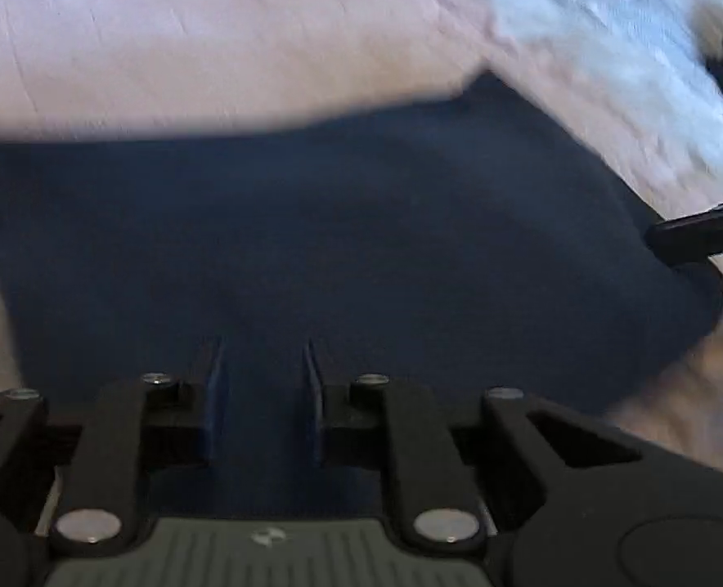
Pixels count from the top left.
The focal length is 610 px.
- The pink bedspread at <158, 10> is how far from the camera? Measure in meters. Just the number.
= 0.433
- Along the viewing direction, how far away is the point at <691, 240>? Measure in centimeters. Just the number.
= 29.9
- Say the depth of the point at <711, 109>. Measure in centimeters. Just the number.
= 68.8
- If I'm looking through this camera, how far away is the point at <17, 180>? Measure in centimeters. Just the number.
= 22.5
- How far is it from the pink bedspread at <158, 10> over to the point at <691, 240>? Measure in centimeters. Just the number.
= 42.3
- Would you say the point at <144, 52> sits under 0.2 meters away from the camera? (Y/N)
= N
